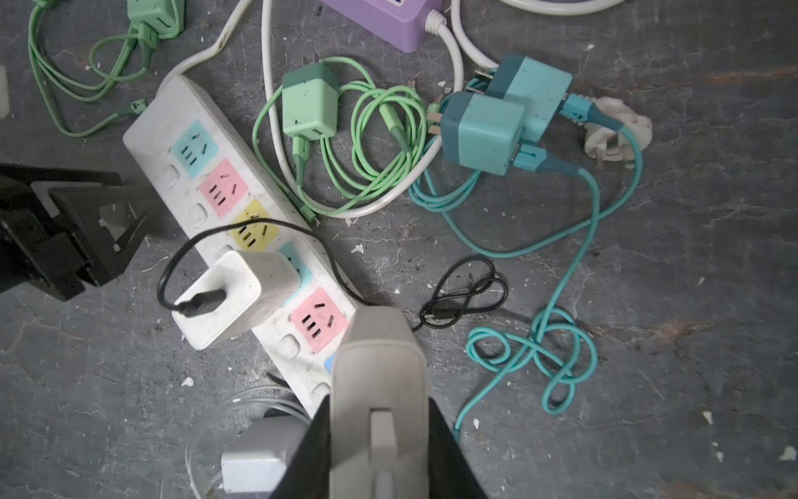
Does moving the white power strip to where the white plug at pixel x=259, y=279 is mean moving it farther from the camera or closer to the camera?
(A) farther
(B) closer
B
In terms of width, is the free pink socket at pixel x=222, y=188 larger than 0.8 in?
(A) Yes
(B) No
A
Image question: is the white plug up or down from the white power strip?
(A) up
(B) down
B
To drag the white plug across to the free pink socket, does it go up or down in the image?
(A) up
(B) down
A
